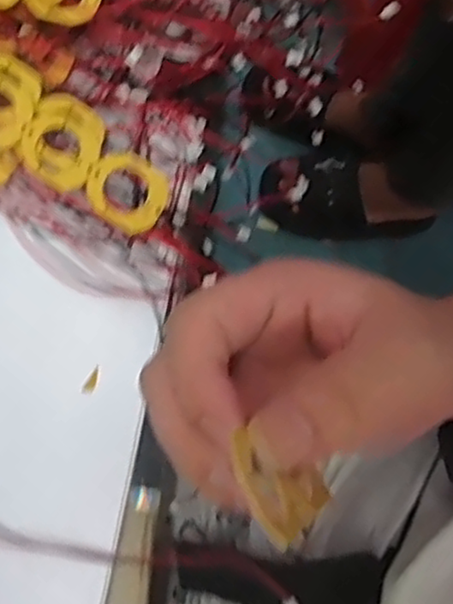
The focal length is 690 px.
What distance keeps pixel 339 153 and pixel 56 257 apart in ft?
2.678

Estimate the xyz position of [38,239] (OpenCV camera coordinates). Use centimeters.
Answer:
(-9.4, -3.1, 33.5)

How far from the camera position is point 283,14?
15.42 inches

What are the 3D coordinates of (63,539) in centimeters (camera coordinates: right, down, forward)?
(-7.5, 10.6, 32.5)

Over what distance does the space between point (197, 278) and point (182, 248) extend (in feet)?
0.056

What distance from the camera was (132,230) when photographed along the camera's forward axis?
330 mm

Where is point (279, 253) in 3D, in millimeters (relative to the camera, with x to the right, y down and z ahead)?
(83, -82, 1136)

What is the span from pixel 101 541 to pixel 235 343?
14.3 cm

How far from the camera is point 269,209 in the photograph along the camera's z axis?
111.1 cm

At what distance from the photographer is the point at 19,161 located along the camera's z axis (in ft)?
1.059

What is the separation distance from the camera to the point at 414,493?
45.4 cm

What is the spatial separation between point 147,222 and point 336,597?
0.793 feet

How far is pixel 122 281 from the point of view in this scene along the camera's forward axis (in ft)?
1.089

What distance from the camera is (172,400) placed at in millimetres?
233

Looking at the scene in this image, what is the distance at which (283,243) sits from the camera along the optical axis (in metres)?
1.137

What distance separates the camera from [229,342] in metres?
0.237

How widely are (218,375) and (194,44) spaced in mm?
204
